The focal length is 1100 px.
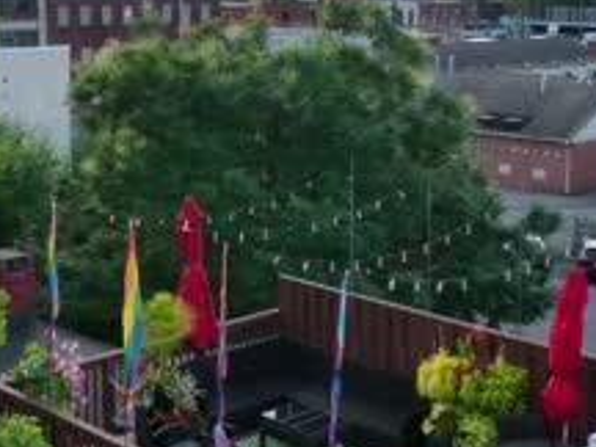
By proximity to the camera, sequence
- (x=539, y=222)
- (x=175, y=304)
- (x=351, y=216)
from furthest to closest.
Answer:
(x=539, y=222), (x=351, y=216), (x=175, y=304)

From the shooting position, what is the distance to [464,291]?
826 inches

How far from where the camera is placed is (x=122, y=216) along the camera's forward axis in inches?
768

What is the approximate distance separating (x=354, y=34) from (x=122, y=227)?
6.49 m

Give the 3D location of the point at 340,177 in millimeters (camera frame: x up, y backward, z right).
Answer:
(837, -20176, 761)

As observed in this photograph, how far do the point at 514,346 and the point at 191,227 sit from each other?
11.6ft

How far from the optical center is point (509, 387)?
10.6 meters

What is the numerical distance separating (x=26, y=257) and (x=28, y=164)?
4142 millimetres

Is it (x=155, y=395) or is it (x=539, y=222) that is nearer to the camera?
(x=155, y=395)

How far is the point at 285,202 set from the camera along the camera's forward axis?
19.7 meters

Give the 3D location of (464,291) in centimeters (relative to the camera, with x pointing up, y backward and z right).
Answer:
(-126, -2098, 310)

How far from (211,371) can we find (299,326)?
133 cm

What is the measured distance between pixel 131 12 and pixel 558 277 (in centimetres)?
3768

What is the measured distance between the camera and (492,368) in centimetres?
1083

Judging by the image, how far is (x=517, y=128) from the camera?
52237 millimetres

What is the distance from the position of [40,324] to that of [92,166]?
3006 millimetres

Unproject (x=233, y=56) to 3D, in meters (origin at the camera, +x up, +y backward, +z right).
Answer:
(3.14, -20.51, -1.23)

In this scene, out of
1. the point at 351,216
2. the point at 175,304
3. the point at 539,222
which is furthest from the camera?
the point at 539,222

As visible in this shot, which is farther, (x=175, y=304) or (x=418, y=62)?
(x=418, y=62)

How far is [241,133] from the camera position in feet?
66.0

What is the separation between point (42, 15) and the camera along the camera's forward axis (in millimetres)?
57010

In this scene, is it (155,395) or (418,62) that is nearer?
(155,395)

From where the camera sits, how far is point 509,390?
34.8ft
